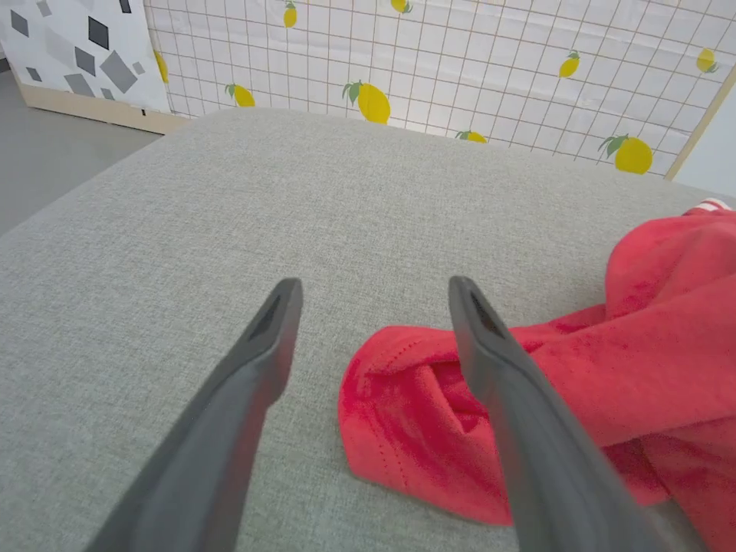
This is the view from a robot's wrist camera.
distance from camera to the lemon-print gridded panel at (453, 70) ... 763 mm
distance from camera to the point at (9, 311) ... 181 mm
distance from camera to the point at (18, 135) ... 992 mm
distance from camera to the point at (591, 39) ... 673 mm
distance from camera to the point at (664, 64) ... 671 mm
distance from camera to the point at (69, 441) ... 140 mm
